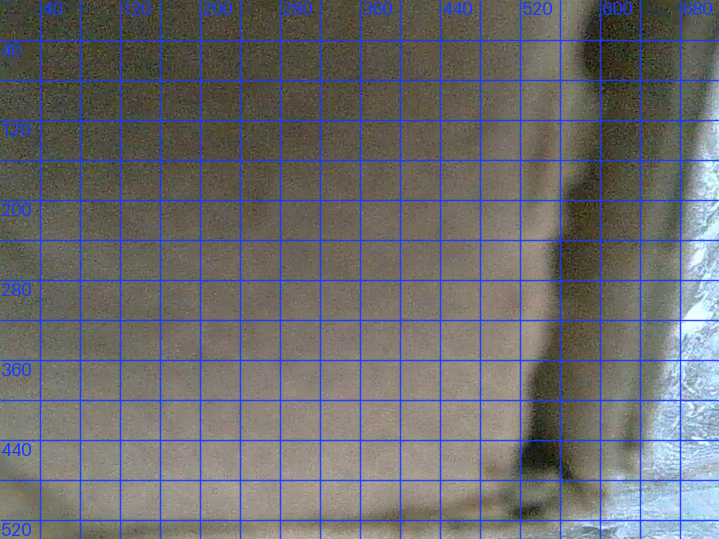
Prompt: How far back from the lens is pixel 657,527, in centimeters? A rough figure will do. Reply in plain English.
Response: The z-distance from the camera to pixel 657,527 is 27 centimetres.

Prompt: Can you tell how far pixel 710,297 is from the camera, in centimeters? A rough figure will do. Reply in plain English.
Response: The depth of pixel 710,297 is 22 centimetres.

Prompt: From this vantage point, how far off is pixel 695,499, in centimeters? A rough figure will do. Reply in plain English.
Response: From where the picture was taken, pixel 695,499 is about 27 centimetres away.

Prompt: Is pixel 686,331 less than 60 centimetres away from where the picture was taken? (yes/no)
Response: Yes

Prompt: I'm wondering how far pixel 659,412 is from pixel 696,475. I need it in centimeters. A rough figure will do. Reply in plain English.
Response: The actual distance between pixel 696,475 and pixel 659,412 is close to 6 centimetres.

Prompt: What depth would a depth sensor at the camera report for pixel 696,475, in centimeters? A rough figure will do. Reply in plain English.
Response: The estimated depth of pixel 696,475 from the camera is 26 centimetres.

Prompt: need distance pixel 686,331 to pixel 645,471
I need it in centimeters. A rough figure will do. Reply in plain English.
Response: Taking depth into account, pixel 686,331 and pixel 645,471 are 9 centimetres apart.

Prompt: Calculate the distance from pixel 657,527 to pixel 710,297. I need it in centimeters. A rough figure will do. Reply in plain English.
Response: The Euclidean distance from pixel 657,527 to pixel 710,297 measures 15 centimetres.

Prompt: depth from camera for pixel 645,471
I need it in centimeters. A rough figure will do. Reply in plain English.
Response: Pixel 645,471 appears at a camera distance of 25 centimetres.

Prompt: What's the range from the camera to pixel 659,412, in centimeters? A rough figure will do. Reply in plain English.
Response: Pixel 659,412 appears at a camera distance of 24 centimetres.

